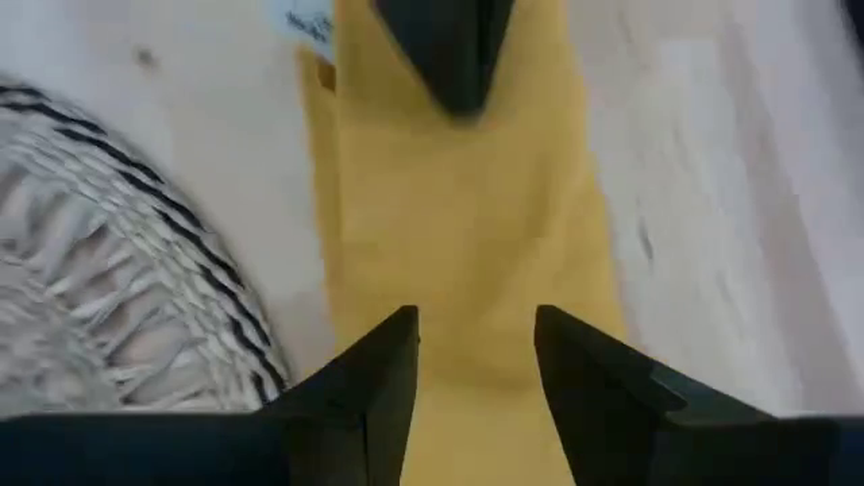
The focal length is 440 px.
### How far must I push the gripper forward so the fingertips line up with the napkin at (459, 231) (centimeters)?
8.1 cm

